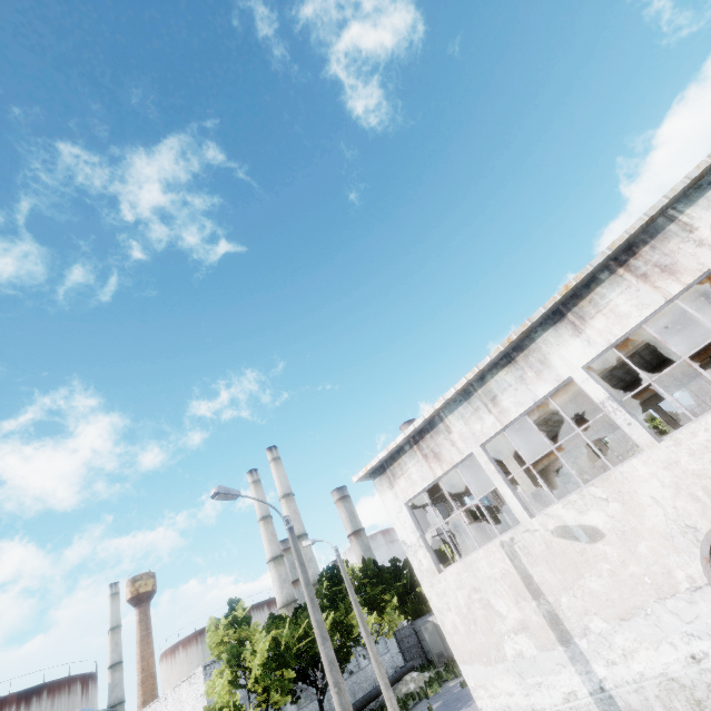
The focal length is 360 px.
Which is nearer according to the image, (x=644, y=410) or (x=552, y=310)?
(x=552, y=310)

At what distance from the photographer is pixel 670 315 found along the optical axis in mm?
11552

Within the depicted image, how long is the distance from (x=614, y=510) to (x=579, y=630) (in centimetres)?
345

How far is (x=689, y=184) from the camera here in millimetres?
9206

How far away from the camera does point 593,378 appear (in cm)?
1045

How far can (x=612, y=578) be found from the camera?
9322 millimetres

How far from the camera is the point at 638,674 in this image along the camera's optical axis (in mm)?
8698

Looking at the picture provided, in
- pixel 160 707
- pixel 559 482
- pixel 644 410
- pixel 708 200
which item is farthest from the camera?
pixel 160 707

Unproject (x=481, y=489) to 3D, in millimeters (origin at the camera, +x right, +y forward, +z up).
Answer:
(7135, 20081, -7576)

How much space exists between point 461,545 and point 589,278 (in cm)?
2858

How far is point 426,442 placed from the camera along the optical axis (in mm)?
13927

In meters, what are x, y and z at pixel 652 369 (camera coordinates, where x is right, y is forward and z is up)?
(19.78, 23.61, -1.00)

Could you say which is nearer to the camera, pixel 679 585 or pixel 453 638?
pixel 679 585

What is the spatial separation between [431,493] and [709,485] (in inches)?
401

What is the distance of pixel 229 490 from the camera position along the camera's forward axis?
38.4ft

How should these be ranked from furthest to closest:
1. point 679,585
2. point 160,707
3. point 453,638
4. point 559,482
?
point 160,707
point 559,482
point 453,638
point 679,585

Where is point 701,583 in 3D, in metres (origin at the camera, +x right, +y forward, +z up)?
(8.01, 8.19, -5.28)

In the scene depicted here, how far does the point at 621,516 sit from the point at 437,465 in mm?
5628

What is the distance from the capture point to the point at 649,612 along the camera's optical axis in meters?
8.73

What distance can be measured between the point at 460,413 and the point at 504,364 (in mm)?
2396

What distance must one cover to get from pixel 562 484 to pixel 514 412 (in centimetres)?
1924

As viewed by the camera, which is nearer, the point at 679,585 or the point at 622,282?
the point at 679,585

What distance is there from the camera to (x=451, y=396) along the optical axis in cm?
1306
